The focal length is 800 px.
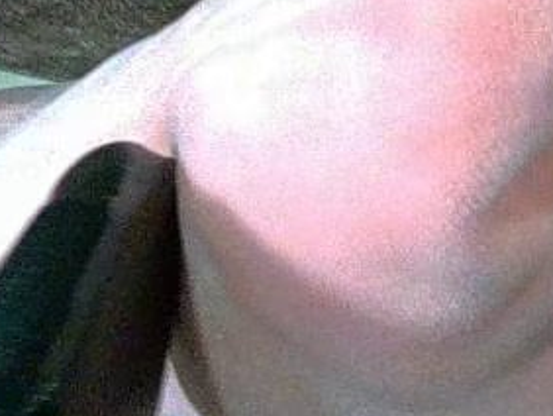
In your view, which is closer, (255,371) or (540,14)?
(540,14)

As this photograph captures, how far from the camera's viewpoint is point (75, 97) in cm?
16.4

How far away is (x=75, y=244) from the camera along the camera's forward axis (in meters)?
0.08

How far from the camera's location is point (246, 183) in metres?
0.08

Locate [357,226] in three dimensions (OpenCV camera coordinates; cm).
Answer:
(0.8, 0.2, 7.5)

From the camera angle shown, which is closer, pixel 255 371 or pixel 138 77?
pixel 255 371

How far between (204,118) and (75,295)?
24 mm

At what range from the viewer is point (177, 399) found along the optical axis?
0.10 m

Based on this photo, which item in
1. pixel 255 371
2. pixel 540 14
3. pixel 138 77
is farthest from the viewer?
pixel 138 77

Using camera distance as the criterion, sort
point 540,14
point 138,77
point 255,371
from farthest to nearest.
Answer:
point 138,77, point 255,371, point 540,14

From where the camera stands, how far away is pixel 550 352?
85 mm

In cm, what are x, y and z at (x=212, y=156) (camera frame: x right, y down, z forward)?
(-0.7, -0.6, 8.5)

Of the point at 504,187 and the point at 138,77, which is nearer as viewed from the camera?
the point at 504,187

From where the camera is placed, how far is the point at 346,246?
7.6 centimetres

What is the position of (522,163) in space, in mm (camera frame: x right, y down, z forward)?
(24, -4, 74)

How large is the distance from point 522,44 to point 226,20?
0.136 feet

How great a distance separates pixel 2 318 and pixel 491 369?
0.05 metres

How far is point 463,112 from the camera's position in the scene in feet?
0.23

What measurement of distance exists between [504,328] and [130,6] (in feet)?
0.36

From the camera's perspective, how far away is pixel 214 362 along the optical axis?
0.311 ft

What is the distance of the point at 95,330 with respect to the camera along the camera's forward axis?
71mm

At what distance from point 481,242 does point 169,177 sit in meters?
0.04
